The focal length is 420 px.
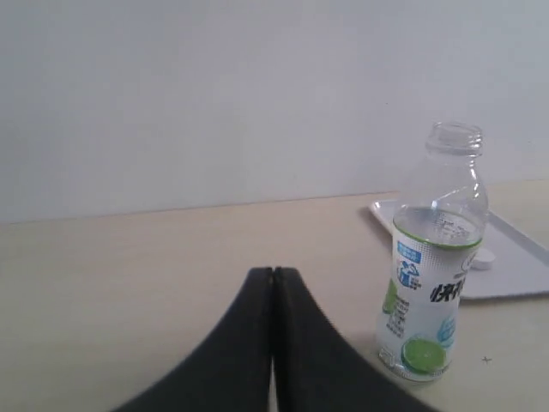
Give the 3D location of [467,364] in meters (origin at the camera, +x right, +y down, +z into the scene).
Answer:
(0.184, 0.167, 0.402)

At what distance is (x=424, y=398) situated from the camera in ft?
1.197

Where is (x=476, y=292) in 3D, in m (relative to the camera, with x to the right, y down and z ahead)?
(0.239, 0.124, 0.501)

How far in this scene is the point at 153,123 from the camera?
0.618 meters

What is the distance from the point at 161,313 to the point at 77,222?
0.876 ft

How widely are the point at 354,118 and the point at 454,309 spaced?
399mm

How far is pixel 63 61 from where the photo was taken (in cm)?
55.6

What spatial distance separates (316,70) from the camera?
0.639 meters

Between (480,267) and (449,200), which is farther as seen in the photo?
(480,267)

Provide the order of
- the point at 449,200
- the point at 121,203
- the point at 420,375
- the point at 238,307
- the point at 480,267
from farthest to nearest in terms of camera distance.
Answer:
the point at 121,203, the point at 480,267, the point at 420,375, the point at 449,200, the point at 238,307

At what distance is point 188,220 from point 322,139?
253 mm

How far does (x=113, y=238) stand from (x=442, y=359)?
445mm

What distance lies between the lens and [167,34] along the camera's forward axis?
569mm

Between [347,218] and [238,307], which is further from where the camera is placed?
[347,218]

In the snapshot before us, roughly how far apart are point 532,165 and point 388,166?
30.1cm

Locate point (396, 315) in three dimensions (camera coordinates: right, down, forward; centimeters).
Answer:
(10.7, 11.1, 36.8)

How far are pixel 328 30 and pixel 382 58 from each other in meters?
0.101

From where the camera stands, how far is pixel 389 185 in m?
0.769

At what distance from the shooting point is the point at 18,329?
1.410 ft

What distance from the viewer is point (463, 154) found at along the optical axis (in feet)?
1.023

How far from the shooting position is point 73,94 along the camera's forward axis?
576 mm

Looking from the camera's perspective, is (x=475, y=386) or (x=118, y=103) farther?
(x=118, y=103)

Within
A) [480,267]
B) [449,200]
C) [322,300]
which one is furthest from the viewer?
[480,267]
